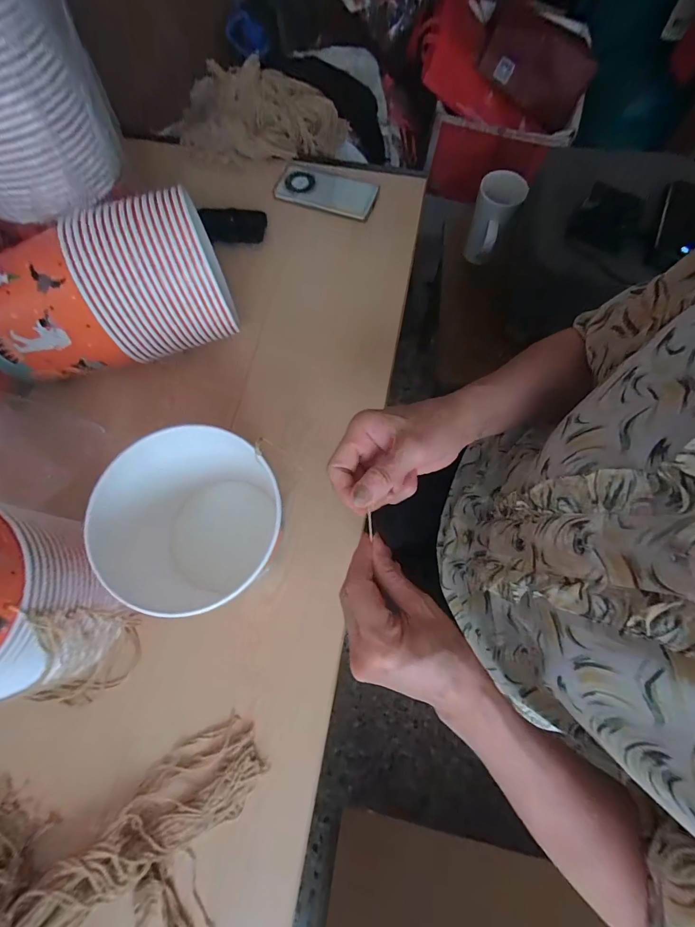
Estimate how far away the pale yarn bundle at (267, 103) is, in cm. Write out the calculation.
Opposite edges: (161, 131), (349, 131)
True size ≈ 32.1 cm
Size in pixels = 349 - 161 = 188 px
Focal length ≈ 370 px
Depth = focal length * true size / size in pixels = 370 * 32.1 / 188 = 63.2 cm
